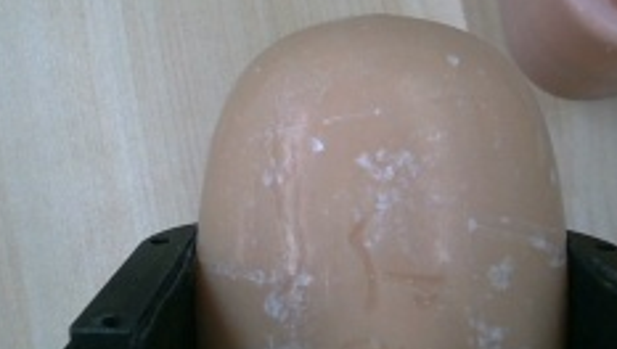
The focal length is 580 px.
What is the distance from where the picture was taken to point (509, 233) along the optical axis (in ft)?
0.248

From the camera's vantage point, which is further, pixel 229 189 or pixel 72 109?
pixel 72 109

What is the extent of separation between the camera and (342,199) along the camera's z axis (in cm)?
7.3

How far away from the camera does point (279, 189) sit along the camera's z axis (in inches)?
2.94

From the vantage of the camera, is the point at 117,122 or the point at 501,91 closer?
the point at 501,91

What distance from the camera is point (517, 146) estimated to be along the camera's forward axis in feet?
0.260

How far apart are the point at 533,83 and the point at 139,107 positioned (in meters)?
0.109

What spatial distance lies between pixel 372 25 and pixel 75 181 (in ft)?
0.357

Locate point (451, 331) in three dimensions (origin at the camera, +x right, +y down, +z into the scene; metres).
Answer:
(0.018, 0.020, 0.071)

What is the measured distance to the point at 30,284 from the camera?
157 mm

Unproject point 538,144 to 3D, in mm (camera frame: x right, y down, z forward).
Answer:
(33, -4, 83)

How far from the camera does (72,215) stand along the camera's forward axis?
0.522ft

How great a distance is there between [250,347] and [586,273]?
1.88 inches

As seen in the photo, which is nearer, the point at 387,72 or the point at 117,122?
the point at 387,72

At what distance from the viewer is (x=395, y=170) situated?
7.3 centimetres

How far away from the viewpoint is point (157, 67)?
164 mm

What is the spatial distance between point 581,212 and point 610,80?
0.035 m

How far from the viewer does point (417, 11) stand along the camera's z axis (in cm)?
16.3

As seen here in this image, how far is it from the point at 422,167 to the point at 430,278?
1.4cm

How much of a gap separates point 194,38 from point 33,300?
85 mm

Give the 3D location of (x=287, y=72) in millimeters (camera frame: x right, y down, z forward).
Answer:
(-3, -14, 80)
